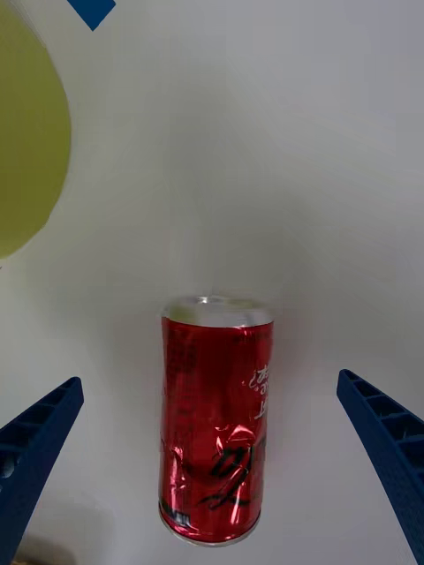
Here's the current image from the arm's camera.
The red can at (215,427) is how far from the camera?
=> 14.6cm
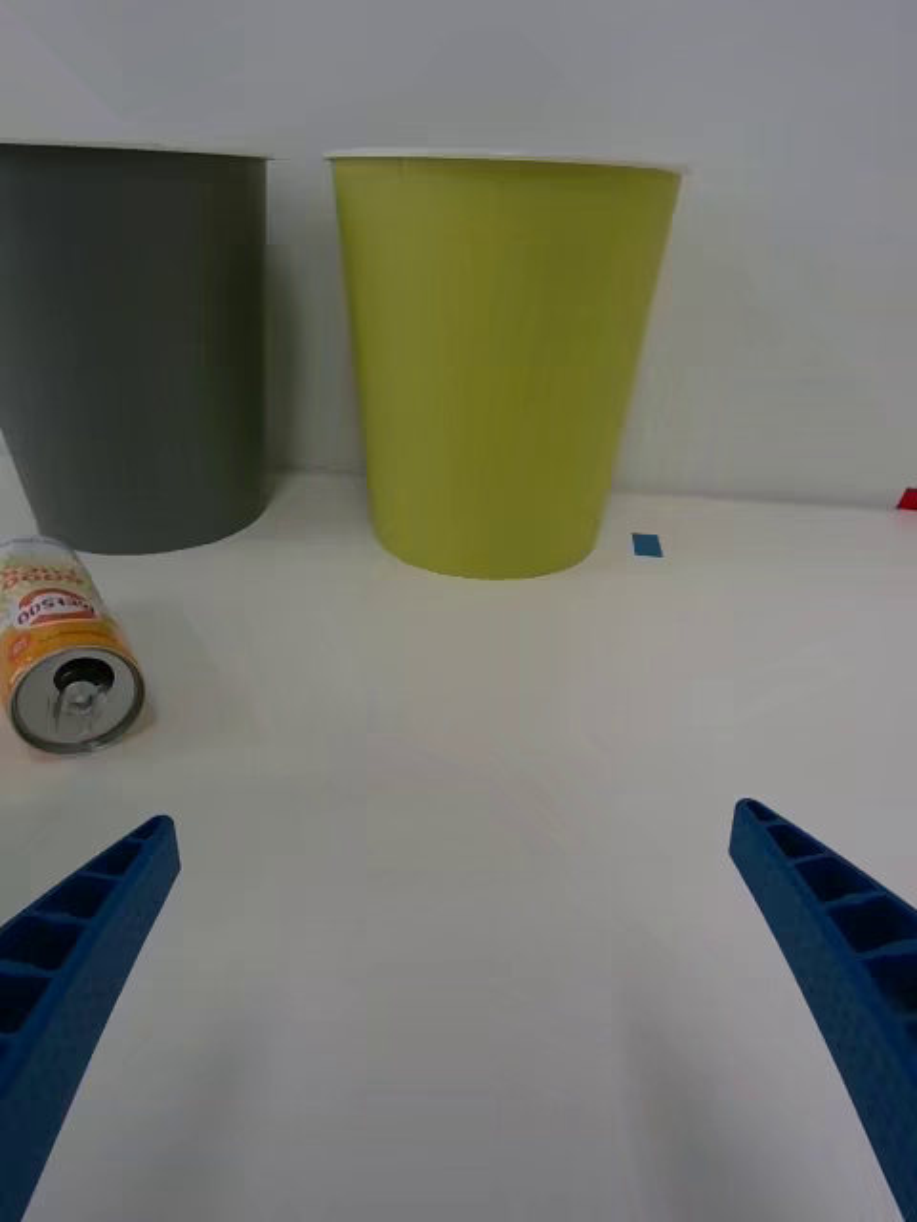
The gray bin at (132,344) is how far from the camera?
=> 41.3cm
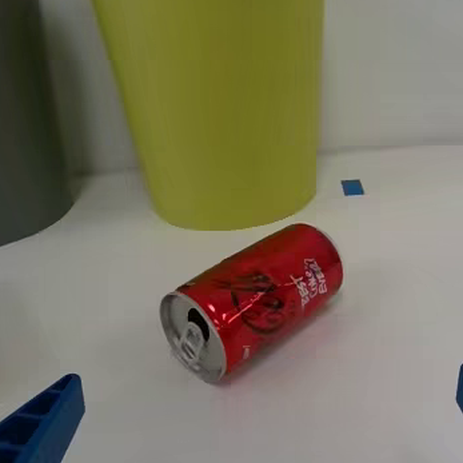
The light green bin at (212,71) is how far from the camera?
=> 37.6cm
